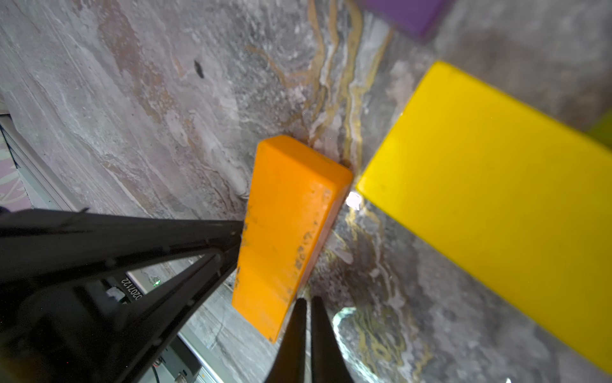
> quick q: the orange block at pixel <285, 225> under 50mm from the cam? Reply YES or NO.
NO
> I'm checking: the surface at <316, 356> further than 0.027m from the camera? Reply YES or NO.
YES
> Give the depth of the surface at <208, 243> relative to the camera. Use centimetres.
9.1cm
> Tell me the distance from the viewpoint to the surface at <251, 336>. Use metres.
0.141m
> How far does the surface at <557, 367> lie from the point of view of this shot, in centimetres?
5.9cm
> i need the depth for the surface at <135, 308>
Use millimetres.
95mm
